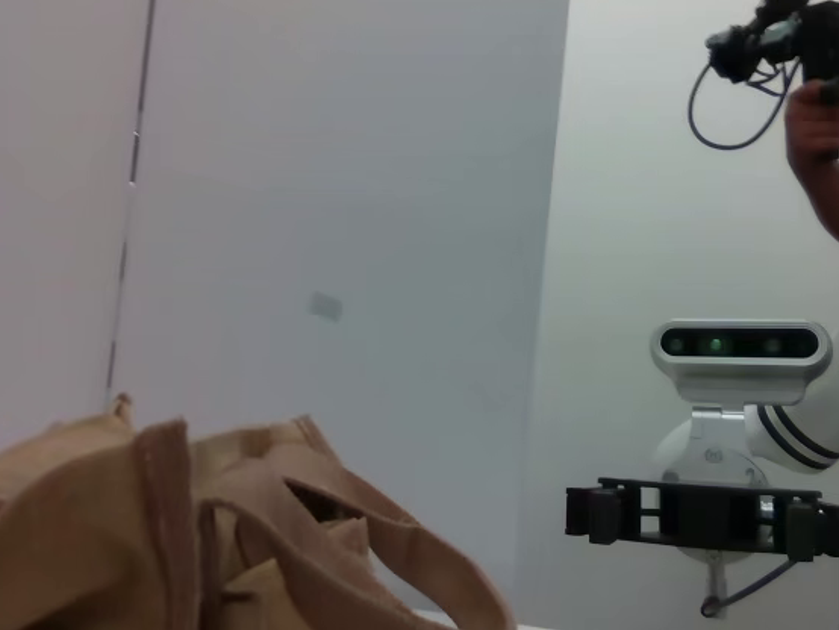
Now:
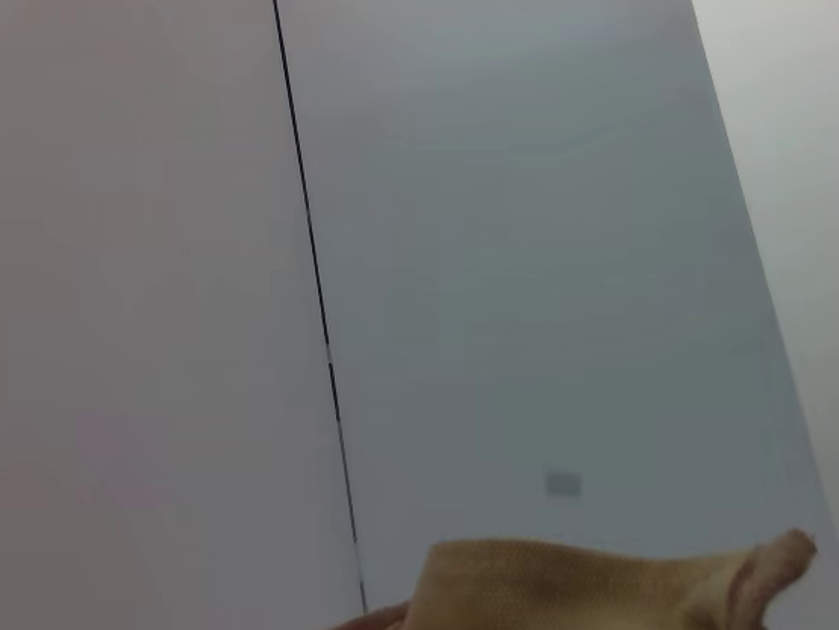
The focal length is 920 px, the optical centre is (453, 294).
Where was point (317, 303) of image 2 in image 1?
[147, 81]
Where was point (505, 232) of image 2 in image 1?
[350, 78]
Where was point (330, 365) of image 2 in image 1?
[144, 145]
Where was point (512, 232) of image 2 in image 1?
[357, 81]
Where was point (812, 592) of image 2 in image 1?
[502, 452]
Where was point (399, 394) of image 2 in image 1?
[205, 193]
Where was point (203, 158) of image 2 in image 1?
out of view
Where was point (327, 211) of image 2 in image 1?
out of view
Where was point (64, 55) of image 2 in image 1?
out of view
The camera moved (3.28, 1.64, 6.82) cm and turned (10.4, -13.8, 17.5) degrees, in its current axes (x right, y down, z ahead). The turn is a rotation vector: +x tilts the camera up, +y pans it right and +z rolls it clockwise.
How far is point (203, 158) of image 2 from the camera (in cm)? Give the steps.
In image 1: out of view, so can't triangulate
Estimated depth ≈ 73.6 cm
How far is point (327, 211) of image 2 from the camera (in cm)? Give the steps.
In image 1: out of view, so can't triangulate
Estimated depth ≈ 84.1 cm
